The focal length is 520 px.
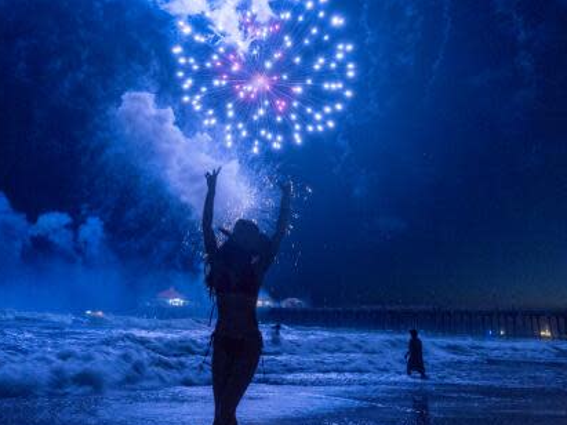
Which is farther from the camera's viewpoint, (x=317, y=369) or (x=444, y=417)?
(x=317, y=369)

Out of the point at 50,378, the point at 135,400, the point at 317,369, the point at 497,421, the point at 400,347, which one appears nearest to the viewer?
the point at 497,421

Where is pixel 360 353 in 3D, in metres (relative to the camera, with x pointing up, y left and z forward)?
(-7.31, -3.91, 27.26)

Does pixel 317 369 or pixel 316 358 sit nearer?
pixel 317 369

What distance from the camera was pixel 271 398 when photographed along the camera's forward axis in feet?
34.0

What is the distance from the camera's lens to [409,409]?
30.7ft

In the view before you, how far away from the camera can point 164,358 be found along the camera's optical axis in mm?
15446

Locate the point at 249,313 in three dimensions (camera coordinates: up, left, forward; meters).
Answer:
(-0.79, 0.28, 4.03)

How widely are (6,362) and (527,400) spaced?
11.9 meters

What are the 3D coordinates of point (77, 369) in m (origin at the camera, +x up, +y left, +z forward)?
(-3.74, 4.93, 12.31)

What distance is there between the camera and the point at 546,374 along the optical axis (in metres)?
17.1

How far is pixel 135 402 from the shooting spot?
9.64 meters

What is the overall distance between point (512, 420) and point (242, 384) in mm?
5941

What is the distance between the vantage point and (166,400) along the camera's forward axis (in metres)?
9.80

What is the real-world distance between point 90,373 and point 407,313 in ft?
238

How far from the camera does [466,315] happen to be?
233 ft

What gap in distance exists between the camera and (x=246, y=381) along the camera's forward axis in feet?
13.1

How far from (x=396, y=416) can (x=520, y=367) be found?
1435 cm

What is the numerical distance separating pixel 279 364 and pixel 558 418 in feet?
39.4

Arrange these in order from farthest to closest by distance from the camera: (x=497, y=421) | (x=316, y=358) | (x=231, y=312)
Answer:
1. (x=316, y=358)
2. (x=497, y=421)
3. (x=231, y=312)

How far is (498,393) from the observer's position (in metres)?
11.9

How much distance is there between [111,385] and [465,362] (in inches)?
684

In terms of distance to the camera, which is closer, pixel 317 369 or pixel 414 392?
pixel 414 392
